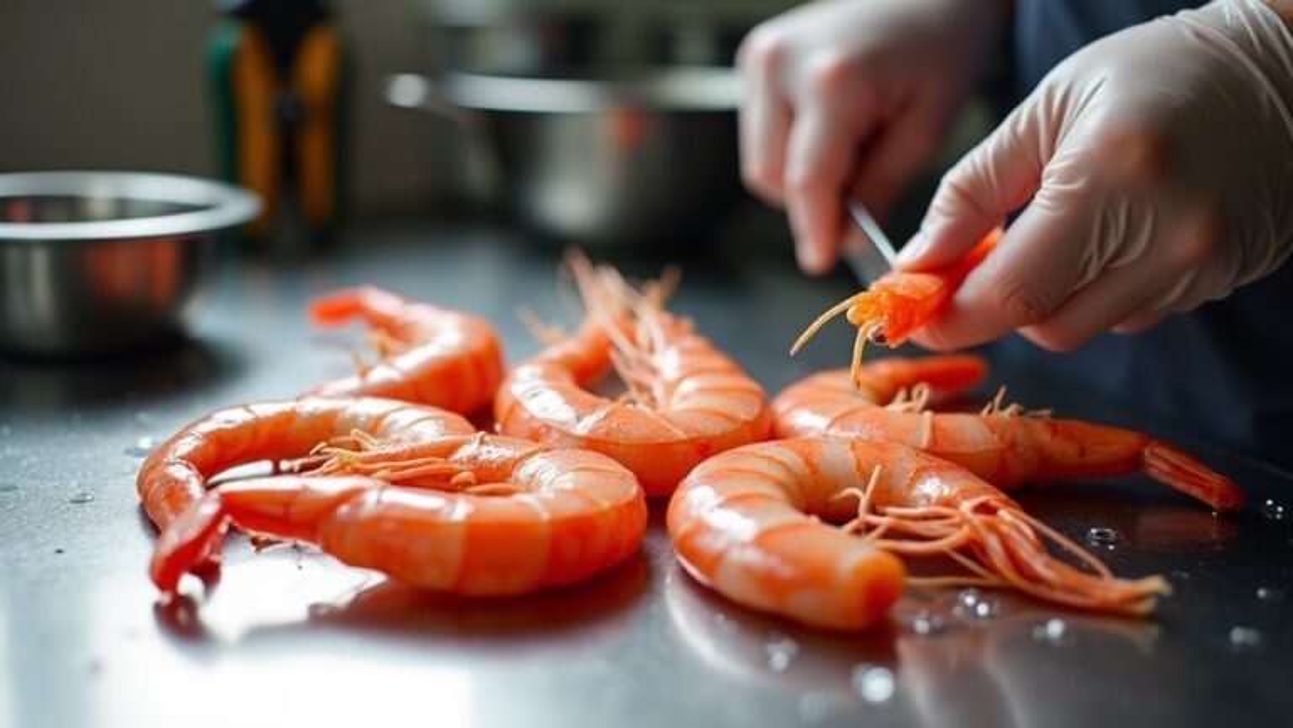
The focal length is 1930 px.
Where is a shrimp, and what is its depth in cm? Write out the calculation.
Position in the image: (862, 575)
Edge pixels: (670, 508), (1165, 582)
Size in pixels = sqrt((1165 - 670)**2 + (582 - 508)**2) = 501 px
Actual size ~ 16.2 cm
Distance from the camera = focal length * actual size / size in pixels = 1930 * 16.2 / 501 = 62.4 cm
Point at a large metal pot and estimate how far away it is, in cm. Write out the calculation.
Position in the image: (600, 145)
Edge pixels: (388, 98), (738, 176)
Size in pixels = sqrt((738 - 388)**2 + (176 - 98)**2) = 359 px
Actual size ~ 19.9 cm
Distance from the camera = focal length * actual size / size in pixels = 1930 * 19.9 / 359 = 107.0 cm
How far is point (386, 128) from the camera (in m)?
1.27
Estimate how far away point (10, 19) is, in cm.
108.5
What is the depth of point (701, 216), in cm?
109.2
